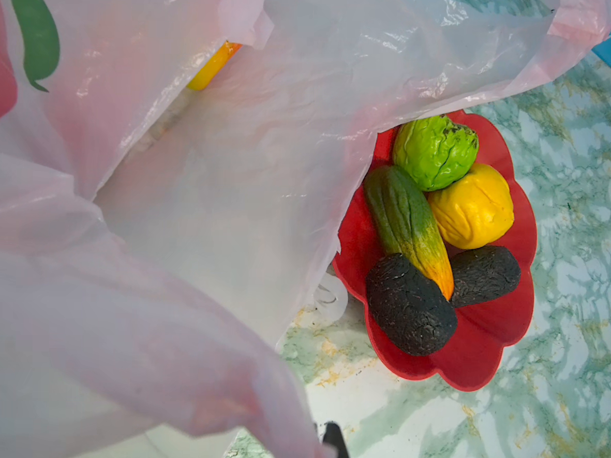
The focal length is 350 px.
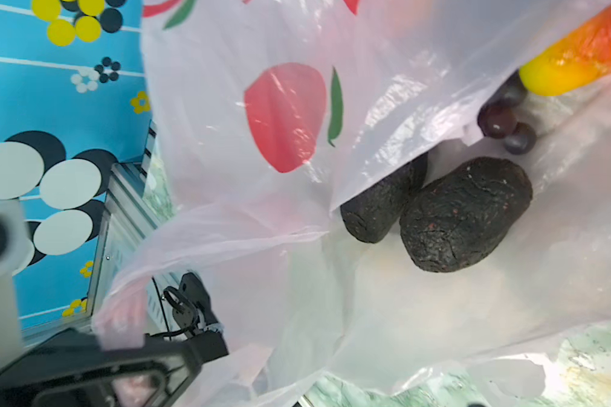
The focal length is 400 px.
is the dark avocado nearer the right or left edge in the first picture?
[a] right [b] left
[a]
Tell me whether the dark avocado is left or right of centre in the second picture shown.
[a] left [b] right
[b]
